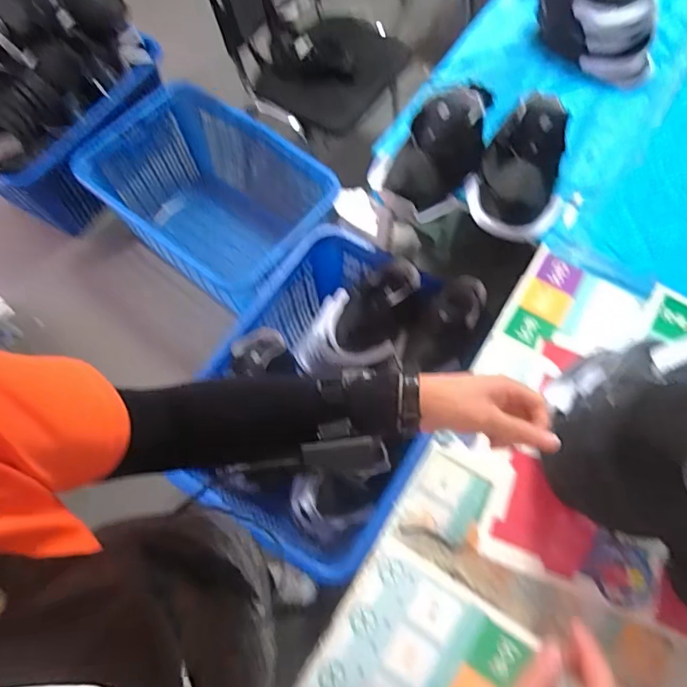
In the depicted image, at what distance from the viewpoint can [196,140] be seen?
1.79 meters

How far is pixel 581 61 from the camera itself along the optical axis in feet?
3.89

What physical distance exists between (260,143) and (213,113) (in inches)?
7.47

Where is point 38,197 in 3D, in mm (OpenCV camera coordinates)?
(-989, -473, 1607)

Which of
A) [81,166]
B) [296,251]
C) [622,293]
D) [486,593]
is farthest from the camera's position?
[81,166]

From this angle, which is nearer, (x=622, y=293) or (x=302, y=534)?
(x=622, y=293)

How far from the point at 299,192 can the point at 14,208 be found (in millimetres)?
965

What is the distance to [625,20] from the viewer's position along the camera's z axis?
1.10m

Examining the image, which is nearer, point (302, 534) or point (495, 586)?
point (495, 586)

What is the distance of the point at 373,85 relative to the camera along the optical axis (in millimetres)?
1633

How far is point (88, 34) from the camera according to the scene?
161.8 cm

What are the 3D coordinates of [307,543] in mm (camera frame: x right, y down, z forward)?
(-102, 575, 1424)

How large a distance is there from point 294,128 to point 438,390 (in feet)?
4.41

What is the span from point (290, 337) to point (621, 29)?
3.838ft

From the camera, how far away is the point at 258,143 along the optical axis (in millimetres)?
1685

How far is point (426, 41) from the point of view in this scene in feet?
7.88

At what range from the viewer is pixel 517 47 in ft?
4.06

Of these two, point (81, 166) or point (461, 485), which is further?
point (81, 166)

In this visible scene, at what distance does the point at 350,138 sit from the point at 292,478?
111.5 centimetres

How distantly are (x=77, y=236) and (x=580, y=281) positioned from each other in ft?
5.44

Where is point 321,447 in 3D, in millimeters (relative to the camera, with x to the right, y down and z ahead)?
(-21, 98, 466)

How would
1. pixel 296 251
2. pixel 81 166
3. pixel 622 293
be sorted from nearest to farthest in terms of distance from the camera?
1. pixel 622 293
2. pixel 296 251
3. pixel 81 166

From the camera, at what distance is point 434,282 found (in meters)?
1.29
